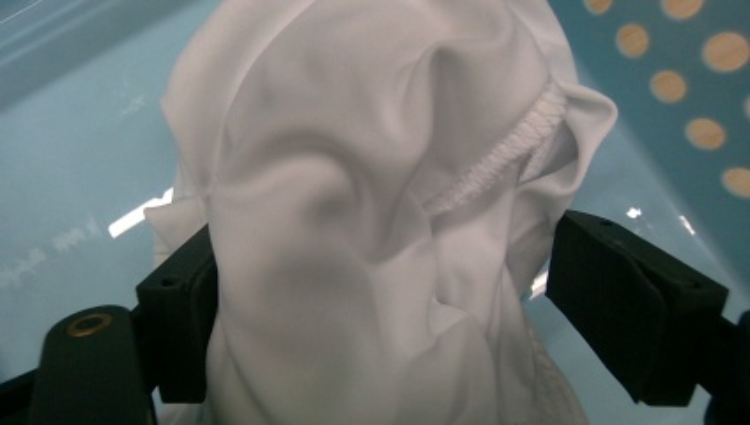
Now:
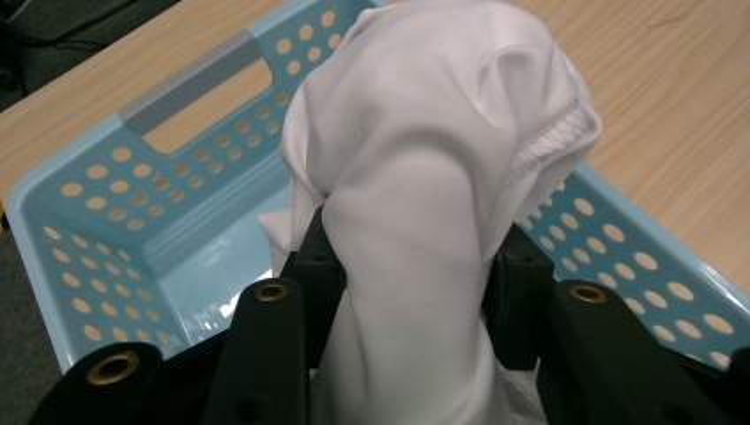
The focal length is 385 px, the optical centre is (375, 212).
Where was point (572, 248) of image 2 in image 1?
out of view
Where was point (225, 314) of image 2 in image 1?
[61, 244]
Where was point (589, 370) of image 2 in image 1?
on the gripper
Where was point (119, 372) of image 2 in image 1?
on the gripper
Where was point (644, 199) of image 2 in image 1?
out of view
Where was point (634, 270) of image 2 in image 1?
out of view
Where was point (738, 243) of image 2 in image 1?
out of view
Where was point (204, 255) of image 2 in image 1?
[20, 121]
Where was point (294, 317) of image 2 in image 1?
on the gripper
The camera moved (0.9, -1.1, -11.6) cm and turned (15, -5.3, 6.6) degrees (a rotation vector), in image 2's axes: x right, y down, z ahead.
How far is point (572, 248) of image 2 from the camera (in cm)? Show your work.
In image 1: out of view, so can't triangulate
Depth by eye ≈ 18.5 cm
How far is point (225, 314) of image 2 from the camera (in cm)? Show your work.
In image 1: (61, 244)
Lens distortion: small
Without the rotation = (61, 244) rotated by (-15, 5.3, -6.6) degrees = (109, 379)
Shift in x = 109 − 225 = -116 px
Pixels from centre = 109 − 375 = -266 px
Depth = (focal length × move right − pixels from centre × move ahead) ÷ shift = (385 × 0.9 − (-266) × (-11.6)) ÷ (-116) = (346.5 − 3085.6) ÷ (-116) = -2739.1 ÷ (-116) = 23.6 cm
